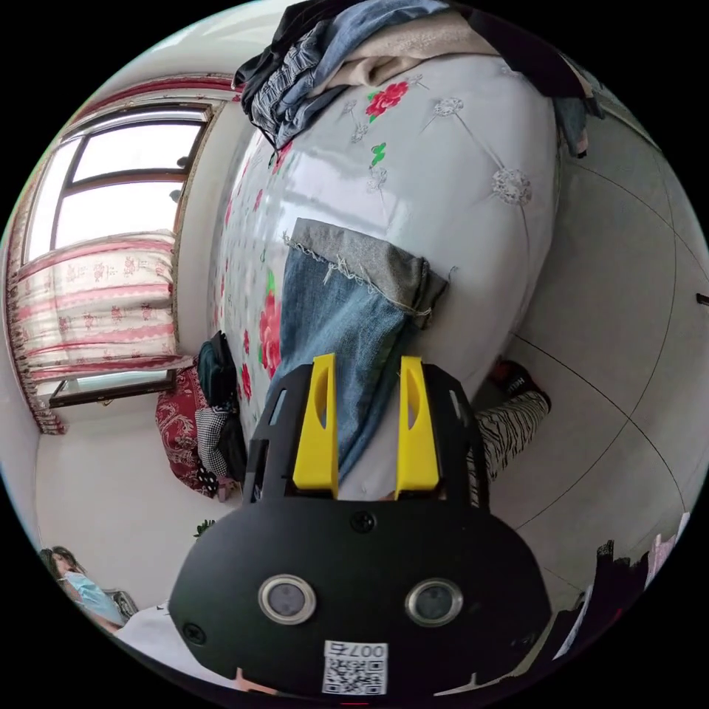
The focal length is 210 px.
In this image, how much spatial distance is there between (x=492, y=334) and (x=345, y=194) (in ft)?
1.09

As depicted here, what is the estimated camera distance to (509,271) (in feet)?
0.57

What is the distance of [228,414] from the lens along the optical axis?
131.2 cm

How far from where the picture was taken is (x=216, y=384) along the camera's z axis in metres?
1.17

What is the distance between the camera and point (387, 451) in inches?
12.04

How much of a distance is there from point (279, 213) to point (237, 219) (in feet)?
3.07

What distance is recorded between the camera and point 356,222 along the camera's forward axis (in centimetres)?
28.8

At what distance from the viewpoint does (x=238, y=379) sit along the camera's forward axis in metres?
1.17

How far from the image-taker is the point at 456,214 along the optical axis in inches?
7.02

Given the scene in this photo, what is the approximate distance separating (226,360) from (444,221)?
56.10 inches

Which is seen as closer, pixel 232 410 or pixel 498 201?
pixel 498 201

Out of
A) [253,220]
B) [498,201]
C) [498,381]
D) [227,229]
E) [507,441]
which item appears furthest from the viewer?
[227,229]

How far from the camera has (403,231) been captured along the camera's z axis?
0.753 ft

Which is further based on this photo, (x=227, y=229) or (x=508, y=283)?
(x=227, y=229)

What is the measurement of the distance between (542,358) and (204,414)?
222.9cm

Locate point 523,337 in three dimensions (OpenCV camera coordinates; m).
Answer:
(0.930, -0.131, 0.923)

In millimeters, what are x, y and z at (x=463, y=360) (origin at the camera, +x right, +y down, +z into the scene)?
(128, -1, 229)

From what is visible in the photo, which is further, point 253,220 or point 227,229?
point 227,229

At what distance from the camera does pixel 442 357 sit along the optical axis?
0.23 m

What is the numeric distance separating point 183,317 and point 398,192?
2925mm

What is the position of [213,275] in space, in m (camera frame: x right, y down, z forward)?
(-1.716, -1.035, 2.016)

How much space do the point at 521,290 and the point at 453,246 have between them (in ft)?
0.31

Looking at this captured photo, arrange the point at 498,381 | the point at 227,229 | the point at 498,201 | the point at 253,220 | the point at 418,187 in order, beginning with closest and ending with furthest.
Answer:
the point at 498,201, the point at 418,187, the point at 253,220, the point at 498,381, the point at 227,229
